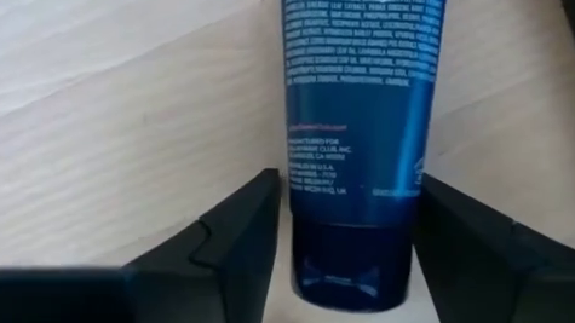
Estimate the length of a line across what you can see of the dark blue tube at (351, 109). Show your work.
True span ≈ 3.1 cm
Endpoints: (286, 109), (430, 109)
Apparent span = 430 - 286 = 144 px
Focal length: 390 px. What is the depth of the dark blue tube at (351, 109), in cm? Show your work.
Depth = focal length × true span / apparent span = 390 × 3.1 / 144 = 8.4 cm
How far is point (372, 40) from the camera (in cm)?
8.0
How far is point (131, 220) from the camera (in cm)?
10.5
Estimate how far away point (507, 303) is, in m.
0.062
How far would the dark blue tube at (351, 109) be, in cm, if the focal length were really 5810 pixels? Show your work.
Depth = focal length × true span / apparent span = 5810 × 3.1 / 144 = 125.1 cm
